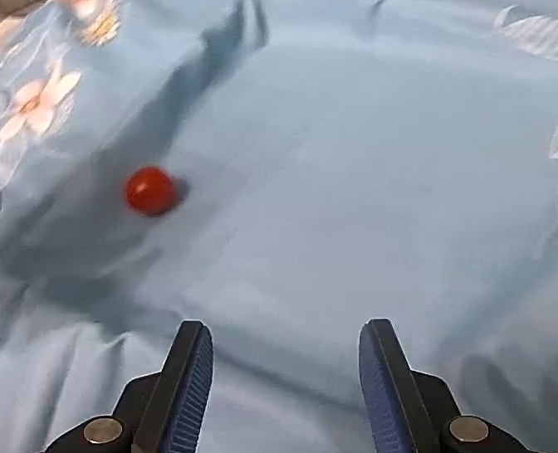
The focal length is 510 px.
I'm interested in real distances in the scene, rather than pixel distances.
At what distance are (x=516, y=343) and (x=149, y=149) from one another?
0.241 meters

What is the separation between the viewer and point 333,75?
0.336 m

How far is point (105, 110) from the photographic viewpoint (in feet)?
1.210

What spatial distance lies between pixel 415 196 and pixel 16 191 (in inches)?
10.70

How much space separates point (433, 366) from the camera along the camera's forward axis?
0.197m

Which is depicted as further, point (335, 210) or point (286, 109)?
point (286, 109)

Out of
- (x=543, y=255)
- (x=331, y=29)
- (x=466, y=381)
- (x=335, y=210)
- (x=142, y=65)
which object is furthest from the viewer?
(x=142, y=65)

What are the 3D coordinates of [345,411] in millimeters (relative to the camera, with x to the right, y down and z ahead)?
(24, 67, 176)

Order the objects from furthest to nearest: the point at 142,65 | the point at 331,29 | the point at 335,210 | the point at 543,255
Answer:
the point at 142,65, the point at 331,29, the point at 335,210, the point at 543,255

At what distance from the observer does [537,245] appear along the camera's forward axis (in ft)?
0.705

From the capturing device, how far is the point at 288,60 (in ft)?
1.173

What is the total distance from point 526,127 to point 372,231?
0.116m

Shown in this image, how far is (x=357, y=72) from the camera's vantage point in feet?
1.092

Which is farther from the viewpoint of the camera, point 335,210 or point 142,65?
point 142,65

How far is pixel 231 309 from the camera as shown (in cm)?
24.0

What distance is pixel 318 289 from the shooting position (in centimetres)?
23.6

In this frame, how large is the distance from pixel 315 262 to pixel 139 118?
0.151m

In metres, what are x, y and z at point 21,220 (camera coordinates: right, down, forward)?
(-0.173, -0.003, 0.312)

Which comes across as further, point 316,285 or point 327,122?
point 327,122

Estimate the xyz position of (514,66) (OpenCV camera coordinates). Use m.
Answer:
(0.151, -0.102, 0.292)

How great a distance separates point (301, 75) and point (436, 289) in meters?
0.189

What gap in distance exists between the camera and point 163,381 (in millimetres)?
94

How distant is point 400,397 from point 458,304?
0.442 feet
